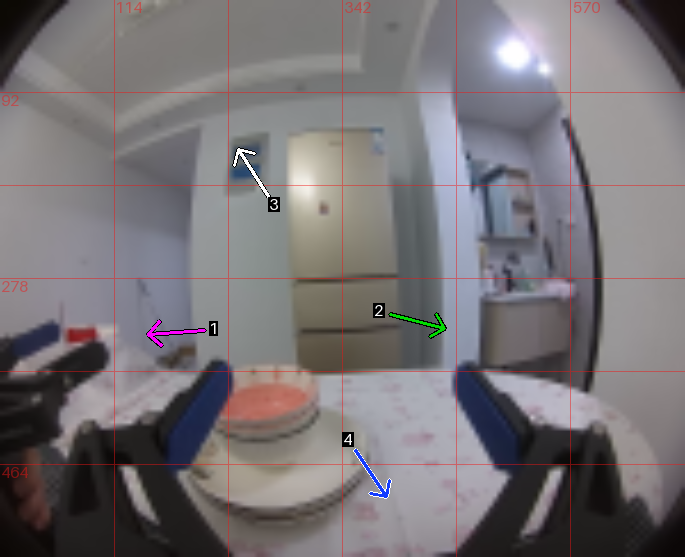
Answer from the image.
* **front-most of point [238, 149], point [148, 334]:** point [238, 149]
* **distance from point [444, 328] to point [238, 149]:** 1.95 metres
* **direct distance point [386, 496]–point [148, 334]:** 3.29 metres
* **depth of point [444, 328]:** 1.33 metres
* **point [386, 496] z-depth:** 0.20 metres
